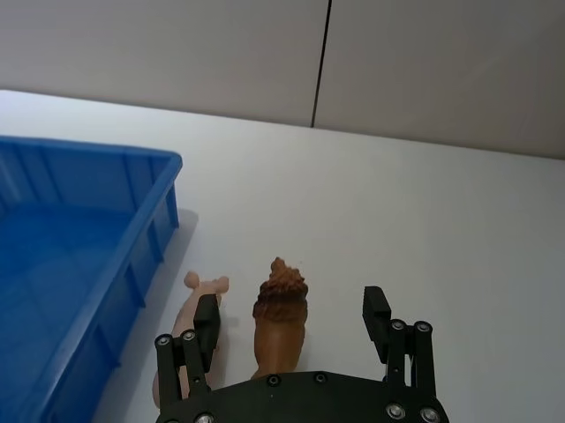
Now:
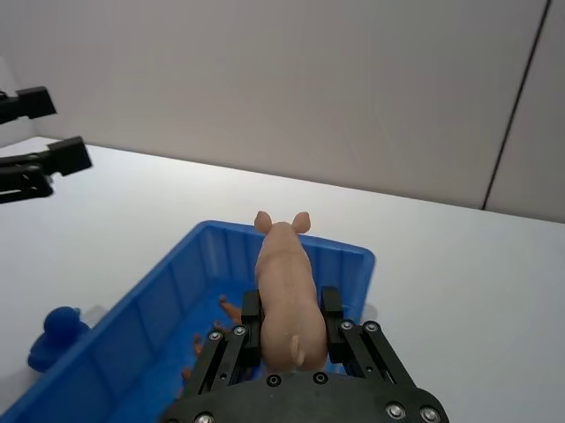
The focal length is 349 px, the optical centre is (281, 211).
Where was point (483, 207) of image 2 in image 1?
[311, 125]
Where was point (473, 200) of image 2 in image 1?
[302, 119]
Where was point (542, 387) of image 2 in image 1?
[331, 257]
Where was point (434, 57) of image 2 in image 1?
out of view
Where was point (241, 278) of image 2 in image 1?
[51, 200]
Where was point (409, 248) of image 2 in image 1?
[239, 162]
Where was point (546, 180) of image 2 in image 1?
[358, 96]
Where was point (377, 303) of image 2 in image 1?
[200, 211]
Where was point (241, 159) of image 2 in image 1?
[64, 84]
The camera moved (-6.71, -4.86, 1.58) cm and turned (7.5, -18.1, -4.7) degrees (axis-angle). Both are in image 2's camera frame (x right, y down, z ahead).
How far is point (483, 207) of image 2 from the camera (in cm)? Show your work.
Match in image 1: (311, 125)
Lens distortion: small
Corrected for the turn = (311, 125) rotated by (-7.5, 18.1, 4.7) degrees = (433, 175)
Shift in x = 433 − 483 = -50 px
Pixels from centre = 433 − 281 = 152 px
Depth = (focal length × move right − pixels from centre × move ahead) ÷ shift = (349 × (-6.71) − 152 × 1.58) ÷ (-50) = (-2341.79 − 240.16) ÷ (-50) = -2581.95 ÷ (-50) = 51.6 cm
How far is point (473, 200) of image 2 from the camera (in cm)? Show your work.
Match in image 1: (302, 119)
Lens distortion: small
Corrected for the turn = (302, 119) rotated by (-7.5, 18.1, 4.7) degrees = (423, 169)
Shift in x = 423 − 473 = -50 px
Pixels from centre = 423 − 281 = 142 px
Depth = (focal length × move right − pixels from centre × move ahead) ÷ shift = (349 × (-6.71) − 142 × 1.58) ÷ (-50) = (-2341.79 − 224.36) ÷ (-50) = -2566.15 ÷ (-50) = 51.3 cm
